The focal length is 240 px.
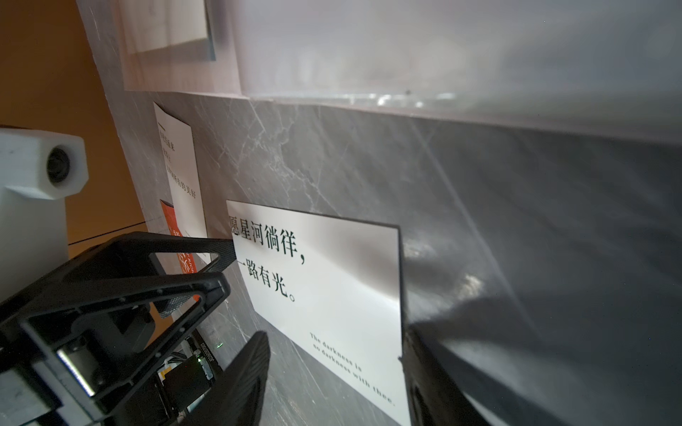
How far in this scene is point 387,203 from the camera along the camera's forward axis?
86 mm

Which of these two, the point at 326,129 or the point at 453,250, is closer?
the point at 453,250

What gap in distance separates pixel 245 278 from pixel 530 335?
0.188m

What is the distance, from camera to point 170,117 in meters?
0.213

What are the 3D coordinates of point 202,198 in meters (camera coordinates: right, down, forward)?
(-0.122, -0.008, 0.222)

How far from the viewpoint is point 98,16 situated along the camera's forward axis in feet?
0.984

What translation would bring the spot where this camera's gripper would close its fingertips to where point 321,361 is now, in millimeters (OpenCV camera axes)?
(-9, 41, 57)

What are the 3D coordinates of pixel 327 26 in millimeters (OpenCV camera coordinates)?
(-1, -40, 56)

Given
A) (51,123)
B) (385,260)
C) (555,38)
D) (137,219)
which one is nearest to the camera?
(555,38)

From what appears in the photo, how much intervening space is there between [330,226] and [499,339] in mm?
70

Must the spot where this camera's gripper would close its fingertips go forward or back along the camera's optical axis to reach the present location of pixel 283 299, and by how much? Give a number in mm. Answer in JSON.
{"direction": "forward", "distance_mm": 69}

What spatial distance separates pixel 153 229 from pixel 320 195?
0.511 m

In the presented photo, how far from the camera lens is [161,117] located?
231mm

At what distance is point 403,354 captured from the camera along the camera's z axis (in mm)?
95

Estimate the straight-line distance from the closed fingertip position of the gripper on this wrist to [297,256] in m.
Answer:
0.053

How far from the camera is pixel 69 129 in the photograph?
42.1 centimetres

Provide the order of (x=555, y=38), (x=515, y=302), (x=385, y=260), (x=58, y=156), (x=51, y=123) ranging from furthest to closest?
(x=51, y=123) → (x=58, y=156) → (x=385, y=260) → (x=515, y=302) → (x=555, y=38)

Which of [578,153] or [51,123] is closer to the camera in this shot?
[578,153]

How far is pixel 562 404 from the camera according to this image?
6.6 cm

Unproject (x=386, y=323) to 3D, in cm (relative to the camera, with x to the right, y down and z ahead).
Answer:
(2.3, 4.6, 10.3)

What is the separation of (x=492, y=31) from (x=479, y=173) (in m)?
0.033

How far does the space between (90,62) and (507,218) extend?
2.060 feet

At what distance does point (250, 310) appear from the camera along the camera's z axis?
0.215 metres

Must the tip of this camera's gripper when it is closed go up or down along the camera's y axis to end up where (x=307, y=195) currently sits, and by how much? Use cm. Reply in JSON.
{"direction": "up", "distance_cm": 5.6}

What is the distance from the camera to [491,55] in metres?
0.040

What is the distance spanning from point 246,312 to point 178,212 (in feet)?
0.487

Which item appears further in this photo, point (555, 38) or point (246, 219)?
point (246, 219)
